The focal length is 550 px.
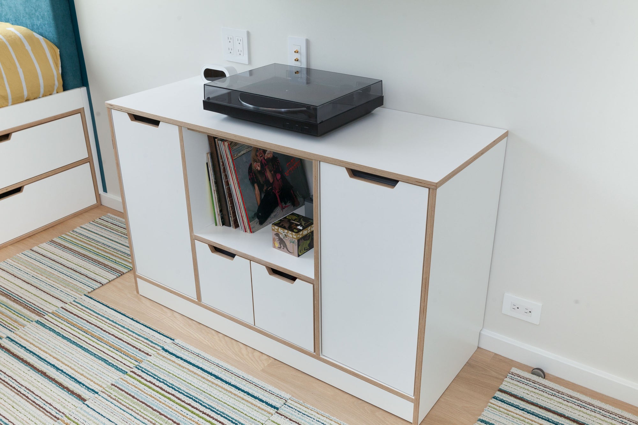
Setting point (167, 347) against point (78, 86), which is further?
point (78, 86)

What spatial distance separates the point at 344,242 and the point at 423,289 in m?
0.25

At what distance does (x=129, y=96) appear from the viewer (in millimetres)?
1998

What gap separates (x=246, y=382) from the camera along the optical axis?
1761 mm

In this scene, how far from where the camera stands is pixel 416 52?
5.54ft

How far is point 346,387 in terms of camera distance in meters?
1.71

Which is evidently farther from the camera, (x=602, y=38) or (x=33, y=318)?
(x=33, y=318)

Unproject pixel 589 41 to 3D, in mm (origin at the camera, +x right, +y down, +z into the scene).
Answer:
(696, -438, 1418)

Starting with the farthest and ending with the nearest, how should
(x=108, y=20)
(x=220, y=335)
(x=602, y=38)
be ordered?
1. (x=108, y=20)
2. (x=220, y=335)
3. (x=602, y=38)

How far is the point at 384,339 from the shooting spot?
1.55m

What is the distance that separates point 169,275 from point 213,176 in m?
0.45

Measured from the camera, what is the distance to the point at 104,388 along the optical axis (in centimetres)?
174

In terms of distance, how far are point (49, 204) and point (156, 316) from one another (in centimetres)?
100

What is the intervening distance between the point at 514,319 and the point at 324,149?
876mm

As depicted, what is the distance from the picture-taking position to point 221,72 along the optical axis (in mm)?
2125

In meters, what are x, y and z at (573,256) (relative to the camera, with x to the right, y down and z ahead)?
(0.75, 0.13, 1.63)

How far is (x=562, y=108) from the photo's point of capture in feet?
4.96

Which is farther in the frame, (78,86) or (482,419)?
(78,86)

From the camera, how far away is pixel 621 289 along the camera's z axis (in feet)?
5.20

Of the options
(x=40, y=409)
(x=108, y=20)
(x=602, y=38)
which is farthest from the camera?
(x=108, y=20)

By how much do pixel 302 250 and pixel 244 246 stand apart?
199 mm

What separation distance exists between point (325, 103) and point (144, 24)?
1.20 meters

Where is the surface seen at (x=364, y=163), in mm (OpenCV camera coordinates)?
(115, -123, 1397)
